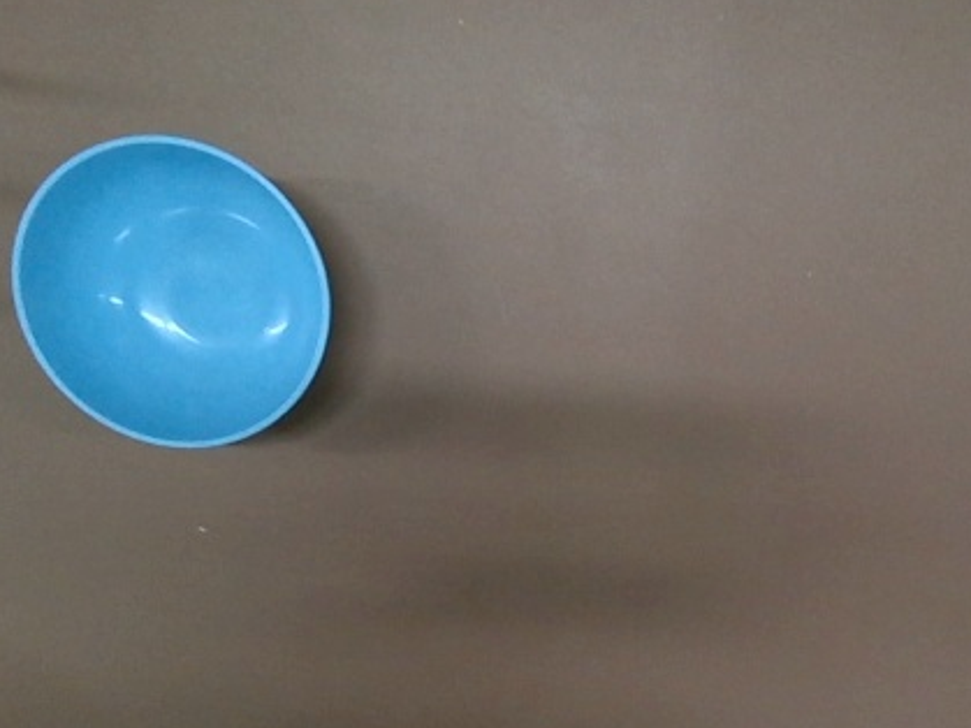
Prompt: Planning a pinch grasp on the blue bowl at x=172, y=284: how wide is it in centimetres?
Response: 13.1

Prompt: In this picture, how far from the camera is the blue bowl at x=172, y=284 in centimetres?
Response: 42.7

